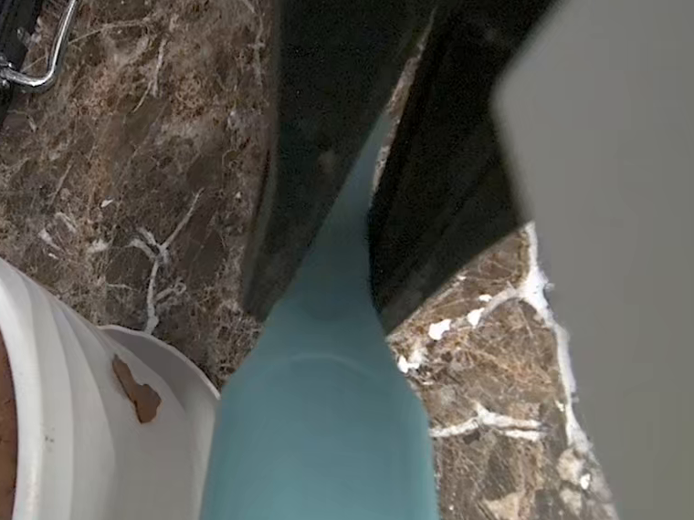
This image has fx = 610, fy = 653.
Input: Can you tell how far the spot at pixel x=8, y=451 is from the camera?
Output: ~213 millimeters
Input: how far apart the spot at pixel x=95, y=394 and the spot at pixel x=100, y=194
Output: ~241 millimeters
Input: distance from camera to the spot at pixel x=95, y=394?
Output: ~200 millimeters
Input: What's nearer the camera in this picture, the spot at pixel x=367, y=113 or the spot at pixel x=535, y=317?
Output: the spot at pixel x=367, y=113
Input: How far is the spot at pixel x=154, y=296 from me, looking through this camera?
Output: ~370 millimeters
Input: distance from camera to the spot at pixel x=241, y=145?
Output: ~406 millimeters
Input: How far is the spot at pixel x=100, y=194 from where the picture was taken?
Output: ~409 millimeters
